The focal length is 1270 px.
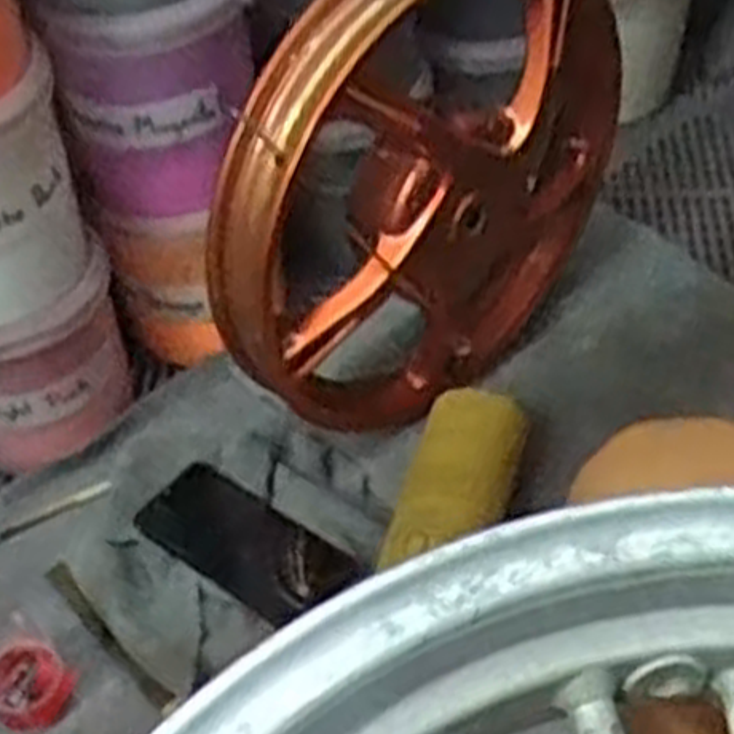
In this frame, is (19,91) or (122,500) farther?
(122,500)

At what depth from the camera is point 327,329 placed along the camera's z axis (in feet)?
2.85

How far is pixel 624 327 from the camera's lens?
42.07 inches

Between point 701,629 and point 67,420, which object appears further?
point 67,420

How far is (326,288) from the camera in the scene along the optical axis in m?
1.11

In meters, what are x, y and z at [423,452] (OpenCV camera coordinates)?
(0.042, 0.064, 0.948)

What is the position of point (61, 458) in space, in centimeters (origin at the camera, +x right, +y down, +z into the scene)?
(-24.4, 7.4, 101.9)

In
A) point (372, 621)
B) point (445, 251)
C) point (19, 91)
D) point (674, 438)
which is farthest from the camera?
point (445, 251)

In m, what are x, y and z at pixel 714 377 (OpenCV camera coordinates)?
(0.289, 0.009, 1.055)

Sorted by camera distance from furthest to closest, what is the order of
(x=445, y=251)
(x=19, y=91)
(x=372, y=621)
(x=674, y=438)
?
(x=445, y=251), (x=19, y=91), (x=674, y=438), (x=372, y=621)

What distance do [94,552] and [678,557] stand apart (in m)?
0.68

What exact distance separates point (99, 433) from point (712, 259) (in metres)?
0.58

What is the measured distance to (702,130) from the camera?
128.0 centimetres

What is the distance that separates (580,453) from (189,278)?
1.149 feet

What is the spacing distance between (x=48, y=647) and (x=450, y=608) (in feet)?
2.10

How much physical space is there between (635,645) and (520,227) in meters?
0.71

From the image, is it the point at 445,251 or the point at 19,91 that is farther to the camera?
the point at 445,251

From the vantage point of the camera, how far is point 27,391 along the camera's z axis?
38.20 inches

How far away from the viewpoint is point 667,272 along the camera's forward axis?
3.760ft

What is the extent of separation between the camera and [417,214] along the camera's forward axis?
2.934ft

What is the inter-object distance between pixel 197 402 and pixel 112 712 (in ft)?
0.86

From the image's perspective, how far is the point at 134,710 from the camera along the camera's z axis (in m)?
0.88

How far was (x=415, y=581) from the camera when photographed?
0.29 meters
